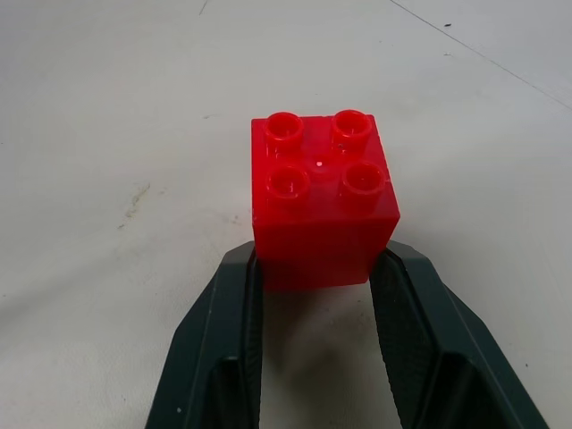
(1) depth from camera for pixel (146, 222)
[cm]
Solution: Close to 11.7 cm.
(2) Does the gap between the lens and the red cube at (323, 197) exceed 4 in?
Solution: no
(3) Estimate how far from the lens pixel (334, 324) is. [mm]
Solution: 97 mm.
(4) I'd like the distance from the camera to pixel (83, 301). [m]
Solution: Somewhere near 0.103 m.
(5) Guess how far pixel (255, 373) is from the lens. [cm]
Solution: Maybe 6.7 cm.
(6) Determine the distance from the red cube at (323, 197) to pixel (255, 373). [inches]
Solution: It comes to 1.5 in.
